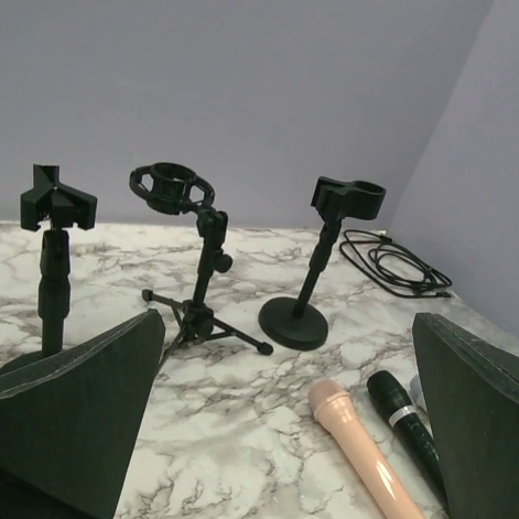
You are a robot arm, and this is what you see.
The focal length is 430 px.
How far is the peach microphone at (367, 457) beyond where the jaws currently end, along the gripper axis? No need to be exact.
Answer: 6cm
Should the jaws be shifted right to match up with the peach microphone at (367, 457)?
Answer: Yep
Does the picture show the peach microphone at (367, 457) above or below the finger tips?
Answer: Below
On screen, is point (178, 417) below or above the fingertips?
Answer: Below
